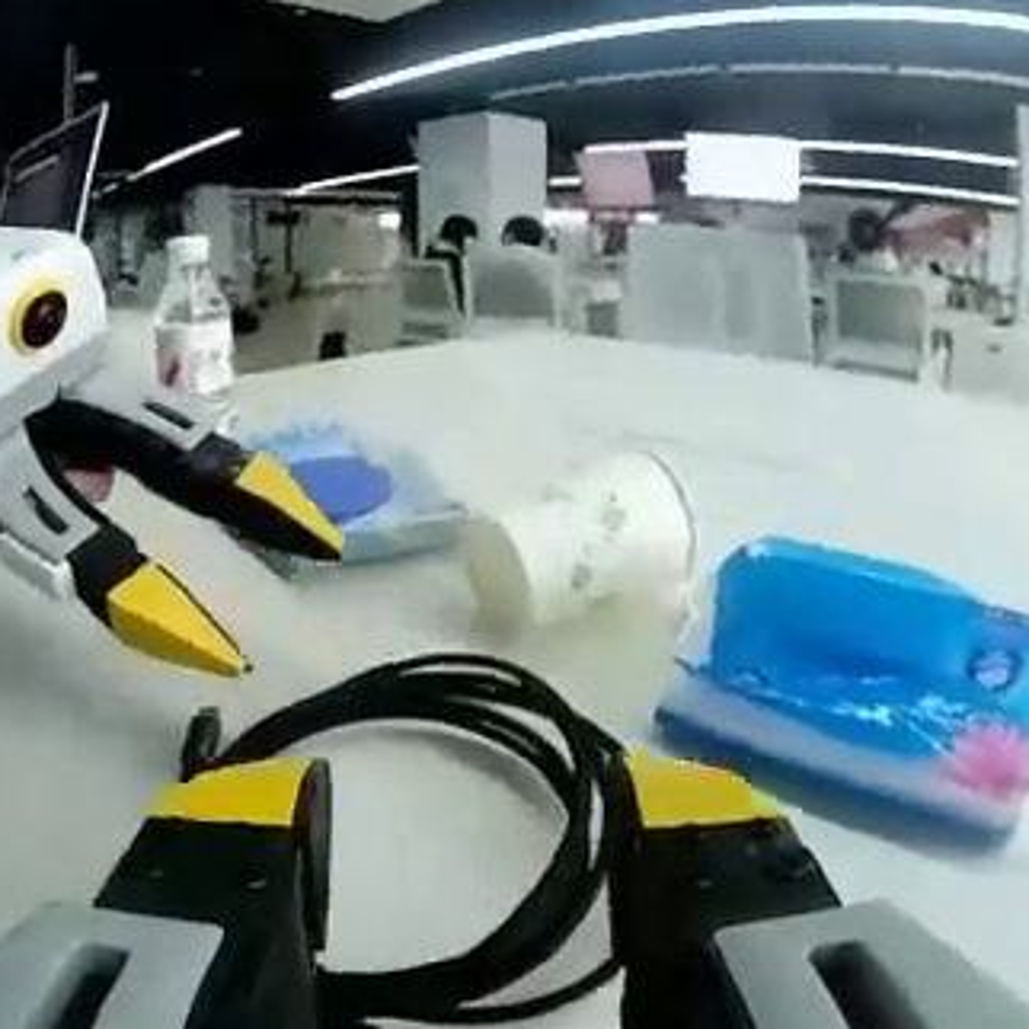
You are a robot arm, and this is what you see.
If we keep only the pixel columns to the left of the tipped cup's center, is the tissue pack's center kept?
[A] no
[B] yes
A
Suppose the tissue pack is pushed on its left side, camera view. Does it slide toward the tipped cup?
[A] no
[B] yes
A
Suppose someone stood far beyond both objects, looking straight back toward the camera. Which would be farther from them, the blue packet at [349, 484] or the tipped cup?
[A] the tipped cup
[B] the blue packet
A
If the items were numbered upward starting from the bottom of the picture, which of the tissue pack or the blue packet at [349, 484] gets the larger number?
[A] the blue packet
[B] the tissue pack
A
